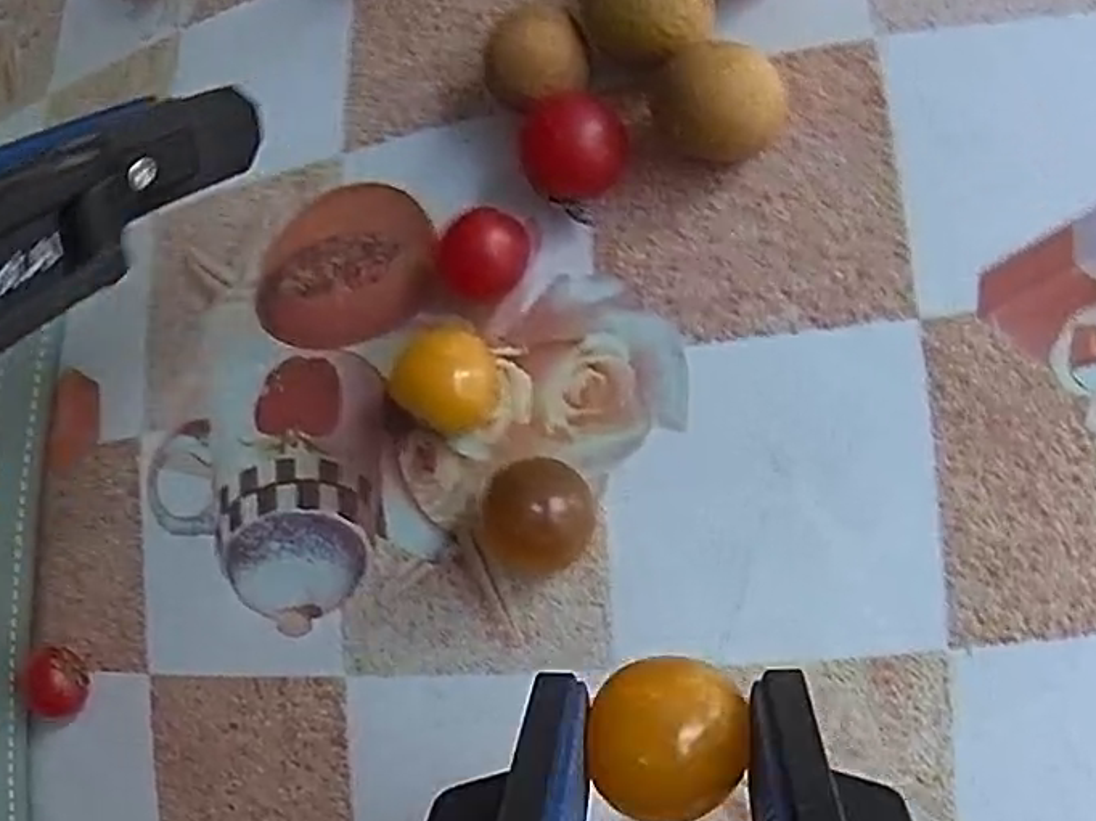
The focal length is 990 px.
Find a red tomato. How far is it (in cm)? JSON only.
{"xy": [574, 147], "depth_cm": 19.1}
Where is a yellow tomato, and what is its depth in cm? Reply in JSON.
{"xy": [664, 720], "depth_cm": 10.9}
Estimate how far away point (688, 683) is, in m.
0.116
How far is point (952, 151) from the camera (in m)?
0.187
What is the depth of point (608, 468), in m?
0.200
